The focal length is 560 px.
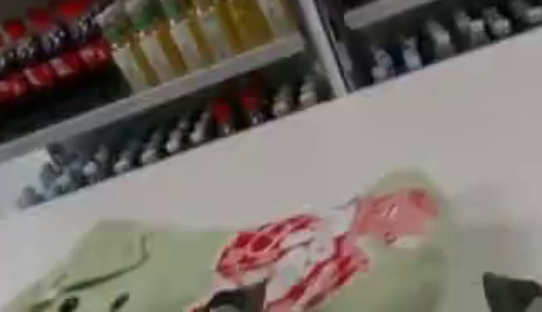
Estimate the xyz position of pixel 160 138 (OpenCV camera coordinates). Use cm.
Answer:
(-28.0, -4.5, 152.1)

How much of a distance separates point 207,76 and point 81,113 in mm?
314

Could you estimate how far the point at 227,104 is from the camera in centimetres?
141.9

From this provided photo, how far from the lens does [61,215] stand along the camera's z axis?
624 mm

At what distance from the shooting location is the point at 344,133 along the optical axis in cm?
50.7

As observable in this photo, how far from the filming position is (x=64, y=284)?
0.47 meters

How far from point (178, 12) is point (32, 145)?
486mm

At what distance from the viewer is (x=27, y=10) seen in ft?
5.44

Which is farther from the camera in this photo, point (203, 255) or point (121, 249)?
point (121, 249)

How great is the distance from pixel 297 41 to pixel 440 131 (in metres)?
0.87

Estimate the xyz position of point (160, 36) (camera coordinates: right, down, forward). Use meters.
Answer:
(-0.245, -0.273, 1.340)

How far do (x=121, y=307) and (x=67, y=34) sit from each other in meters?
1.10

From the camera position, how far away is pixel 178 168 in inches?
23.83

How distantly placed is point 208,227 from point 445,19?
44.76 inches

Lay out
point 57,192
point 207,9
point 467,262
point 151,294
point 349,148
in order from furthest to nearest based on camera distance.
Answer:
point 57,192 → point 207,9 → point 349,148 → point 151,294 → point 467,262

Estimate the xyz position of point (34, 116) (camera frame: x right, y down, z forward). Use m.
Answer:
(-0.562, -0.094, 1.460)

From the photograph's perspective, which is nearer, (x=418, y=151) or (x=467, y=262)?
(x=467, y=262)

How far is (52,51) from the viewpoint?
1384mm

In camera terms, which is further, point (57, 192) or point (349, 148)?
point (57, 192)

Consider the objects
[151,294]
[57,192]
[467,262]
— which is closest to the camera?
[467,262]

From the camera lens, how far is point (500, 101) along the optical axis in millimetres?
434

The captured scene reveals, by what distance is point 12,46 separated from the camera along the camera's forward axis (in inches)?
54.92

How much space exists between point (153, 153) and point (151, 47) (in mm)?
269
